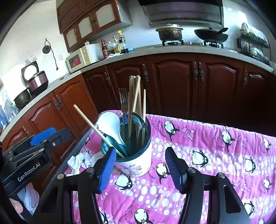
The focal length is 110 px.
The segment joining the pink cloth at column 215, row 155 and the crumpled white tissue at column 81, row 160 has a length of 44.3 centimeters.
The 3D distance between the white spoon at column 110, row 125 and the fork at column 122, row 100 comes to 7.1 centimeters.
Between the white spoon at column 110, row 125 and the point at column 210, row 98, the one lying at greater depth is the point at column 210, row 98.
The depth of the point at column 132, row 106 is 24.2 centimeters.
From the point at column 75, row 185 to the point at column 110, row 48 it is 137.3 centimeters.
